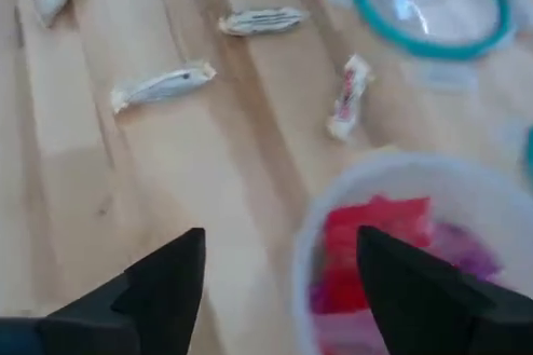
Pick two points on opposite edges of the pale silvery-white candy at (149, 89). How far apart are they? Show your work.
Physical span: about 8.4 cm
Edge pixels: (112, 101), (214, 70)
Span in pixels = sqrt((214 - 112)^2 + (101 - 70)^2) = 107 px
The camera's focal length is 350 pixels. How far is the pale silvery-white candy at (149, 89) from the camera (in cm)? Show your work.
Distance = focal length * physical span / span in pixels = 350 * 8.4 / 107 = 27.5 cm
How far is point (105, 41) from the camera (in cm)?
28.9
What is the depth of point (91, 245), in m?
0.230
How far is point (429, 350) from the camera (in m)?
0.071
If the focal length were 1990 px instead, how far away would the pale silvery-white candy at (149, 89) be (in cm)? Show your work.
Distance = focal length * physical span / span in pixels = 1990 * 8.4 / 107 = 156.2 cm
